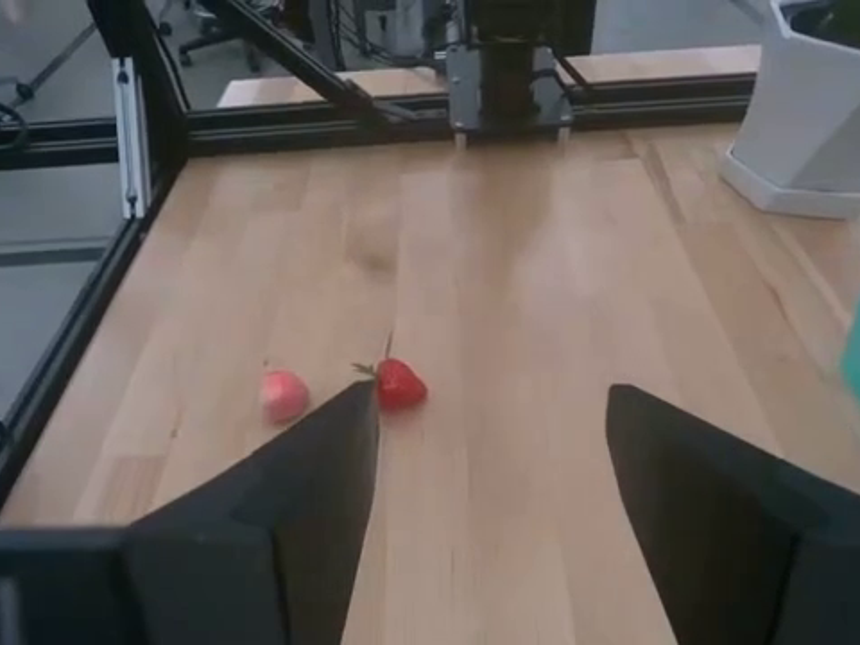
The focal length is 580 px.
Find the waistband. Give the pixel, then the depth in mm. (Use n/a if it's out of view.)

n/a

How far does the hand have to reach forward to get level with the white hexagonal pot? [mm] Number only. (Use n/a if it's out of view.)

350

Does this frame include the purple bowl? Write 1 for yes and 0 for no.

0

